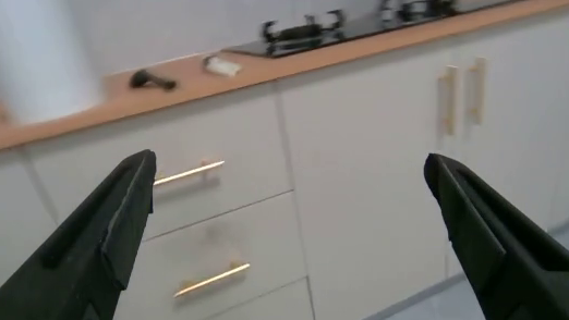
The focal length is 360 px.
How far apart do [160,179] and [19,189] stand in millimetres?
200

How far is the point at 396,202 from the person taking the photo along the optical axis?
826 mm

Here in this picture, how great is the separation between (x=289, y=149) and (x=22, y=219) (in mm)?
443

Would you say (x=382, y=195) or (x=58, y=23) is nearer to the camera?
(x=58, y=23)

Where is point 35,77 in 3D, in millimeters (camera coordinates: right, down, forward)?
(-341, -113, 471)

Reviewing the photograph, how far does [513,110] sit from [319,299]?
648 millimetres

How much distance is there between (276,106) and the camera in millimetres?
620

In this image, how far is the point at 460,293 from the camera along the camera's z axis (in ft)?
3.587

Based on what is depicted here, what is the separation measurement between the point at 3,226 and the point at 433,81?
802mm

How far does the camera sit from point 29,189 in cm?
50.0

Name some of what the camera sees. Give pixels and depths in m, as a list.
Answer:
- drawers (192, 211): 0.623 m

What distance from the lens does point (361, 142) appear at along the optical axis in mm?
723

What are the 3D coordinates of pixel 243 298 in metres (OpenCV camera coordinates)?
(-0.087, 0.293, 0.736)

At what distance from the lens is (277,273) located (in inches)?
29.56

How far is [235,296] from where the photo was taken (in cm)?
72.6

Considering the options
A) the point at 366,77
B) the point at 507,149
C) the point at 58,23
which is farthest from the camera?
the point at 507,149

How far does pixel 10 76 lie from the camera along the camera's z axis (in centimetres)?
47.2

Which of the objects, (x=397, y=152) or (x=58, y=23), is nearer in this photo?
(x=58, y=23)
